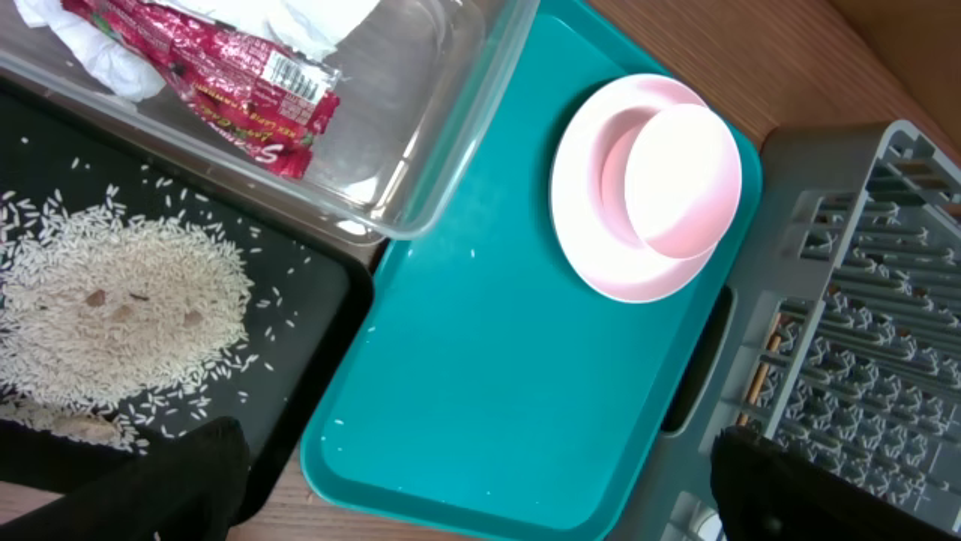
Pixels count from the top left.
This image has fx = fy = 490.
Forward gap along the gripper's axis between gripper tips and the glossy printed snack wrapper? 21.8 cm
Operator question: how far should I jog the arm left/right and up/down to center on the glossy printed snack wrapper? left: 12.6 cm, then up: 4.3 cm
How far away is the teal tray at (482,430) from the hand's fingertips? 32.0 cm
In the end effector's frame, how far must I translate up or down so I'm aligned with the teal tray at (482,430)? down: 22.1 cm
